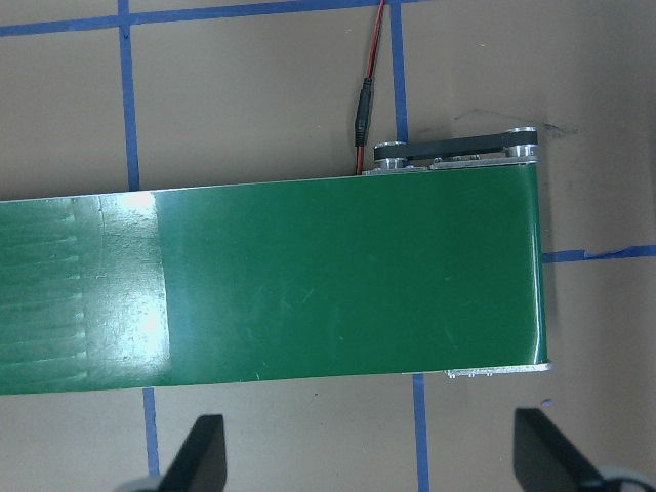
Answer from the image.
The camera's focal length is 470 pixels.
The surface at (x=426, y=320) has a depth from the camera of 0.355 m.
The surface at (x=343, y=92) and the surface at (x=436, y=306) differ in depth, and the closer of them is the surface at (x=436, y=306).
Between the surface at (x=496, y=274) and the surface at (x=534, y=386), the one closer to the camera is the surface at (x=496, y=274).
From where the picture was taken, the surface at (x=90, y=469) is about 0.429 m away.
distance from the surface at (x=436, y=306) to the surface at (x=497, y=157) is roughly 0.131 m
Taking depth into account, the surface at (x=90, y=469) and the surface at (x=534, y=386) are 0.408 m apart.
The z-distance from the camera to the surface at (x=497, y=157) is 0.380 m.
